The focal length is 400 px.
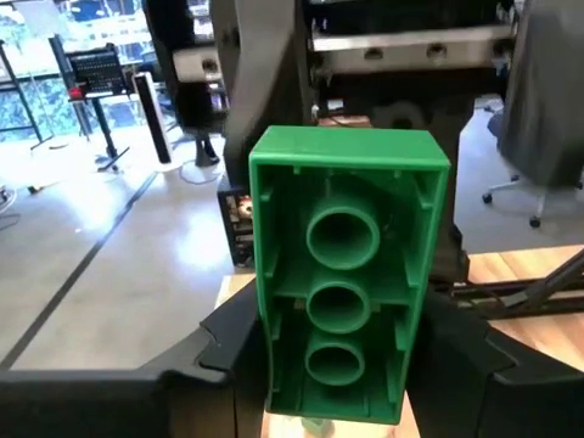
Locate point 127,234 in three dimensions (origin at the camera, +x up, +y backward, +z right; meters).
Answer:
(-0.110, -2.847, -1.190)

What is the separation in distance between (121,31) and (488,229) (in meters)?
3.777

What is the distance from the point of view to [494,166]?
3153mm

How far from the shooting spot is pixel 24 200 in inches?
143.70

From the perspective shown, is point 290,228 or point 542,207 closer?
point 290,228

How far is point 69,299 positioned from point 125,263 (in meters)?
0.391

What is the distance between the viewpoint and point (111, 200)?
3421 millimetres

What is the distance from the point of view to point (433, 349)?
0.238 feet

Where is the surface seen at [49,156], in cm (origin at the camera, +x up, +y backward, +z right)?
(68.1, -427.2, -263.6)

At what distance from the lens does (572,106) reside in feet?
0.251

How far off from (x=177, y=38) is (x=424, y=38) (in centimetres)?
9.2

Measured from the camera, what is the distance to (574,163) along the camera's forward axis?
76 millimetres

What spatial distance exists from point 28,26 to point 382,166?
4.851m

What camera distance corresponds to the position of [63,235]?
294.4 cm

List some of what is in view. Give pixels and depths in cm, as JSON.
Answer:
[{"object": "green block", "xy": [346, 254], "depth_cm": 7.4}]

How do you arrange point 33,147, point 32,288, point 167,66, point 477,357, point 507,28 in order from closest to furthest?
point 477,357 → point 507,28 → point 167,66 → point 32,288 → point 33,147

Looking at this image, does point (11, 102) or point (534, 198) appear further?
point (11, 102)

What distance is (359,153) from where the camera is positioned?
0.218 ft
